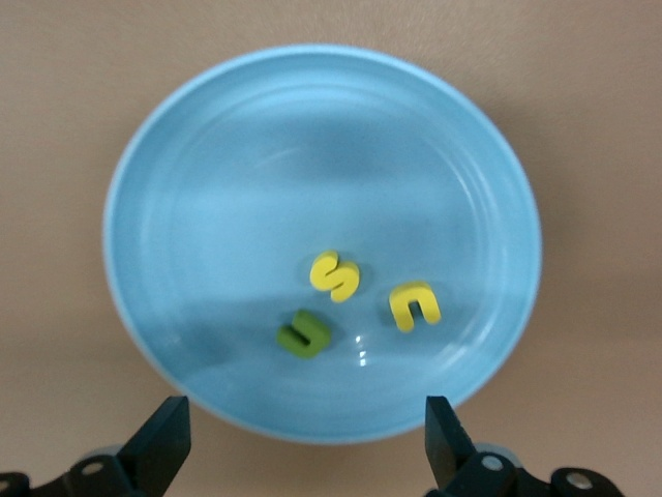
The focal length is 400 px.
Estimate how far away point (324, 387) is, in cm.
22.6
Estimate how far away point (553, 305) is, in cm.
21.3
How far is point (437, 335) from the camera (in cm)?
21.1
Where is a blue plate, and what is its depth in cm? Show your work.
Location: (207, 155)
Edge pixels: (103, 244), (540, 244)
Size in the image = 540 - 103 = 437 px
Real size: about 19.4 cm
Depth = focal length * real size / size in the image = 400 * 19.4 / 437 = 17.8 cm
